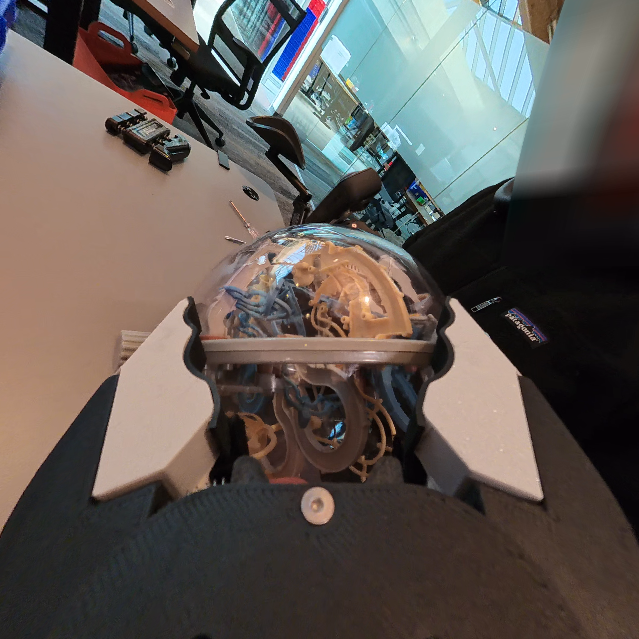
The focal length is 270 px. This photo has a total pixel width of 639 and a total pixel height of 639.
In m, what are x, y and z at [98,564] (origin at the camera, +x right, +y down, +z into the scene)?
(-0.037, 0.041, 0.045)

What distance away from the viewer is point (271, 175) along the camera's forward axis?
2.56 meters

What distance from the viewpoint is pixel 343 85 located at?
3.23 meters

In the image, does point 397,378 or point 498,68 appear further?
point 498,68

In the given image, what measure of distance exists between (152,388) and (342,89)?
4.30 metres

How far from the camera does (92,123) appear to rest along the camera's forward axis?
0.32 m

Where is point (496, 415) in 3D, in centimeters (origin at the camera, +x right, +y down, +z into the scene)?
(4.6, 2.5, 7.0)

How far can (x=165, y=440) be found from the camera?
64mm

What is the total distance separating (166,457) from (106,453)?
1.4 cm

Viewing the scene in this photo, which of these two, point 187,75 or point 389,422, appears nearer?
point 389,422

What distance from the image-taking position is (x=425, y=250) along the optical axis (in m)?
0.41

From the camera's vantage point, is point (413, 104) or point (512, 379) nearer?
point (512, 379)

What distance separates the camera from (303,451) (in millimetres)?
120

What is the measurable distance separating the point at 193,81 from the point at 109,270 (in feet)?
6.82

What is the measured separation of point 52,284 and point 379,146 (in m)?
4.24

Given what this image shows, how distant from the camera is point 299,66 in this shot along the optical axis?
328.3cm

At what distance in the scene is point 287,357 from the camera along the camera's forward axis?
107 mm

